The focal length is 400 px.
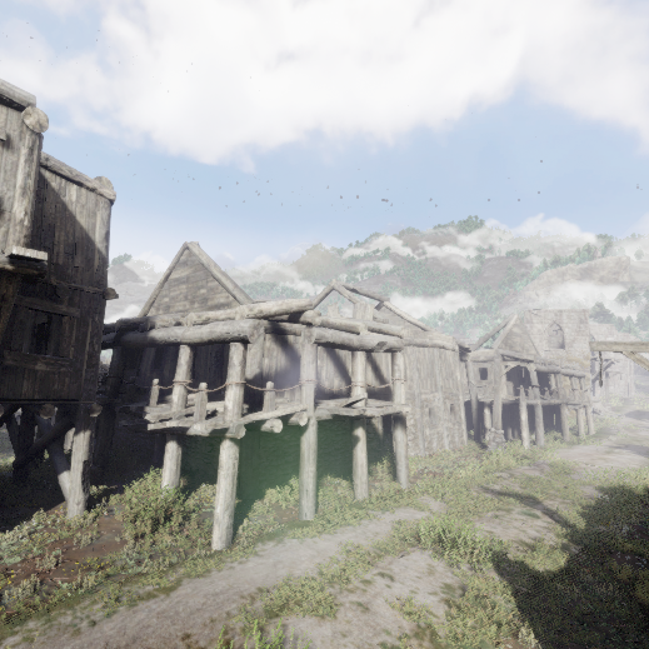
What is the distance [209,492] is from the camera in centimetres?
1143

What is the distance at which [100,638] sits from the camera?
18.2 feet

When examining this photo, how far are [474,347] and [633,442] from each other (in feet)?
40.8

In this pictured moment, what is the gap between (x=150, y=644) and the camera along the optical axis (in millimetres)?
5494

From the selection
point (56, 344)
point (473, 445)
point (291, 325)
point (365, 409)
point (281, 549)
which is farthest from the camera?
point (473, 445)

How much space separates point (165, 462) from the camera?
1036 centimetres

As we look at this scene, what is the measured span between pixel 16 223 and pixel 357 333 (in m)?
9.13

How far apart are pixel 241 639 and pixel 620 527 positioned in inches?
434

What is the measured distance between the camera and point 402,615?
6.32 metres

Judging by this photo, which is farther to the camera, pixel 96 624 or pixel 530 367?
pixel 530 367

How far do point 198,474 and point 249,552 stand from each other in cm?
539

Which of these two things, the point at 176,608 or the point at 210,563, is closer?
the point at 176,608

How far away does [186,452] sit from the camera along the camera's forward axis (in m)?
13.9

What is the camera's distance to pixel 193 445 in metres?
13.7

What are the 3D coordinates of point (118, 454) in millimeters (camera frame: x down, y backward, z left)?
(4389, -13463, 7000)

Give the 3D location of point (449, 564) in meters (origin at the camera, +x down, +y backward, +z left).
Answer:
(4.72, -8.24, -2.45)

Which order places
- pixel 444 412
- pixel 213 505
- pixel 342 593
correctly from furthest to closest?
1. pixel 444 412
2. pixel 213 505
3. pixel 342 593

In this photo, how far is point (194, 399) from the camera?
42.9 feet

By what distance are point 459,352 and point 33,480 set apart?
21639 millimetres

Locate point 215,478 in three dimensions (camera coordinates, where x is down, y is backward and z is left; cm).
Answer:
(480, -1261, 342)

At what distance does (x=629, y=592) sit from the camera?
8.08 metres

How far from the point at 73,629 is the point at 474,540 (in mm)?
7544

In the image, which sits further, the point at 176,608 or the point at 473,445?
the point at 473,445
